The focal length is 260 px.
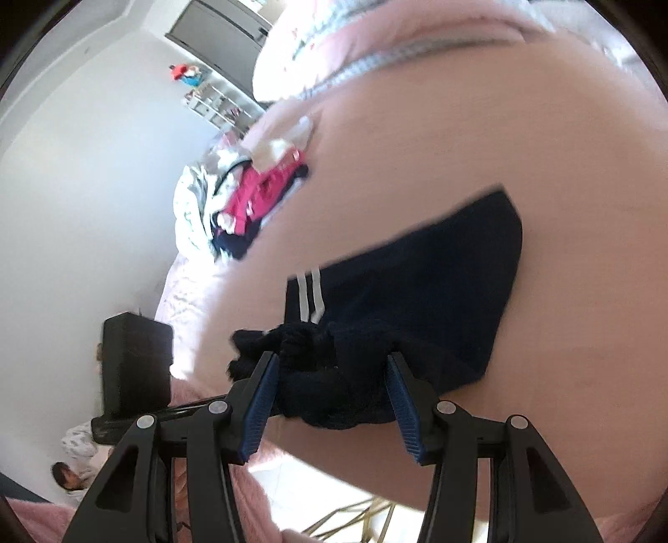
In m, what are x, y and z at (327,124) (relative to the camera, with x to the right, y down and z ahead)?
(-0.014, -0.391, 0.522)

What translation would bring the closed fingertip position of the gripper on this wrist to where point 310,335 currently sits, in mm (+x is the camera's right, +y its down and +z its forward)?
(-14, -11, 13)

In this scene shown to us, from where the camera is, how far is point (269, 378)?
0.100m

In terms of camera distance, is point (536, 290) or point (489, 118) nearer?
point (536, 290)

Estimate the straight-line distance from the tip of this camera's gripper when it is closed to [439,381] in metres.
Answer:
0.067

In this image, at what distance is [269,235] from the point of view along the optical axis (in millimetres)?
424

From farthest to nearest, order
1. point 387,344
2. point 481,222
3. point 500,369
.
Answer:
1. point 481,222
2. point 500,369
3. point 387,344

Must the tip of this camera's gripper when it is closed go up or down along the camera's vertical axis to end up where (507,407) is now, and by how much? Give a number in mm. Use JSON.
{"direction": "down", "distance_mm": 44}

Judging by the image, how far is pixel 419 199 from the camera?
256mm

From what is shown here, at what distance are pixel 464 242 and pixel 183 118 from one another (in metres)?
2.776

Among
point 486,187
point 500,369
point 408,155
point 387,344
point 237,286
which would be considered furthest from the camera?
point 237,286

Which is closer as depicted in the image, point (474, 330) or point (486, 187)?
point (474, 330)

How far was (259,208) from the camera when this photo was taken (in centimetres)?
45.1

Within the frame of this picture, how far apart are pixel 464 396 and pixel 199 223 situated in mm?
535

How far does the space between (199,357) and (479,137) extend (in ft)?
1.793

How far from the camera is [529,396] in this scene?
0.405ft

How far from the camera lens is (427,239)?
0.195m

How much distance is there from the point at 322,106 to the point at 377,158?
1.548 ft

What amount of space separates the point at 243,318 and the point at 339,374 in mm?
278

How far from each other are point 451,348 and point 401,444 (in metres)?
0.082

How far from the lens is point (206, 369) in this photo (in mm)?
378

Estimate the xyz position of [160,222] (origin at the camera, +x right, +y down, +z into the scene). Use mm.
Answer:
(-1422, -551, 1710)

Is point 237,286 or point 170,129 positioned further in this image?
point 170,129

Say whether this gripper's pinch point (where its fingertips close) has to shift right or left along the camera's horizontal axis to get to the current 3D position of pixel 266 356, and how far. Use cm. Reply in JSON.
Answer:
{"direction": "left", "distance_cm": 3.2}

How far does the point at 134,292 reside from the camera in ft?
5.014

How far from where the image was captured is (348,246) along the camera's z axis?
29.2 centimetres

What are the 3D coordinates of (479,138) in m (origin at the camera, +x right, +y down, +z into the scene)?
(0.177, -0.184, 0.235)
